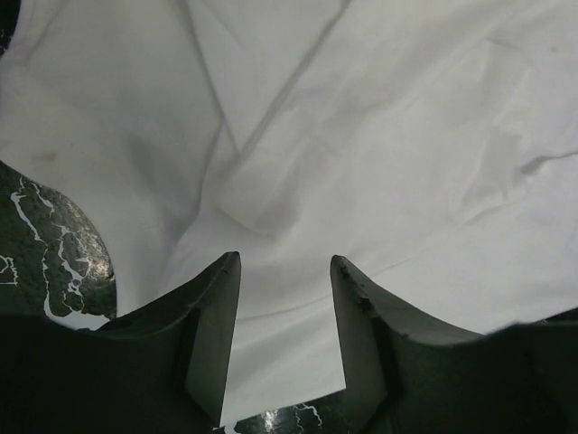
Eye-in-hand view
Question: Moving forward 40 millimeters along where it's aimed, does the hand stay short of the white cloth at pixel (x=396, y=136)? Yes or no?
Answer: yes

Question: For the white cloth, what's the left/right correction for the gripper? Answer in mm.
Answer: right: 58 millimeters

